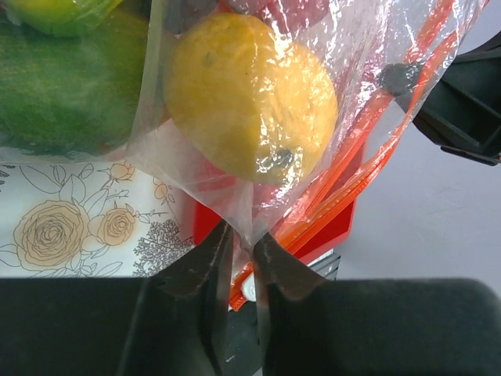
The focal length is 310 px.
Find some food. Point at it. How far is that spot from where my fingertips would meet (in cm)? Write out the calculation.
Where the fingertips would meet: at (241, 228), depth ≈ 14.9 cm
Food: at (251, 95), depth ≈ 9.0 cm
Ahead = object depth - fingertip depth = 9.0 - 14.9 = -5.9 cm
Right of the fingertips ≈ 0.3 cm
Down from the fingertips ≈ -4.6 cm
Distance = √(ahead² + right² + down²) = √((-5.9)² + 0.3² + (-4.6)²) = 7.5 cm
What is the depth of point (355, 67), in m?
0.11
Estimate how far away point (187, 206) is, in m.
0.26
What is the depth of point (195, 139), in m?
0.10
